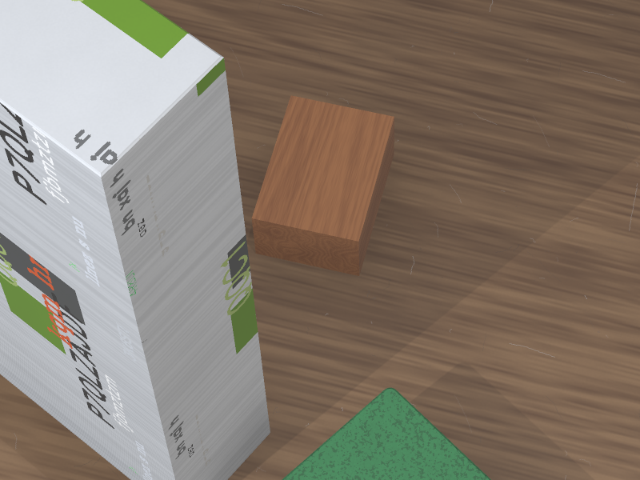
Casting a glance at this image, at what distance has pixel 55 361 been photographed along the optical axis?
30.86 inches

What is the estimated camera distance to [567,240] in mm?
899

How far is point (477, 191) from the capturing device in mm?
913

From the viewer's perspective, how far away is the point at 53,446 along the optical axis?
2.809ft

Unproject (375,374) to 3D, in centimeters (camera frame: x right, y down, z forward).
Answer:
(2.5, 6.0, 86.9)

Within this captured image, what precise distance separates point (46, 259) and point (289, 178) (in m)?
0.216

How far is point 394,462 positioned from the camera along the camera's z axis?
81.0cm

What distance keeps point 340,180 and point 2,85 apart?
305 mm

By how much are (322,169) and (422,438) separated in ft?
0.462

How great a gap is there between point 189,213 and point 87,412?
191mm

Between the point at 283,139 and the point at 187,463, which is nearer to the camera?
the point at 187,463

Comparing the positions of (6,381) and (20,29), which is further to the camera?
(6,381)

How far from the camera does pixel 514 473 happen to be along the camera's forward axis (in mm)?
844

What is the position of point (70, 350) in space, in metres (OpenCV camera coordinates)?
(-0.097, 0.043, 0.755)

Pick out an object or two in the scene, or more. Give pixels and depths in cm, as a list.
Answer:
- block (324, 185): 87.9 cm

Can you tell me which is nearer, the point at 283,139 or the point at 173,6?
the point at 283,139

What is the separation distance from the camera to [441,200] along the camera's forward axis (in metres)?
0.912

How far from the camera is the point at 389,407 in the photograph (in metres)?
0.822
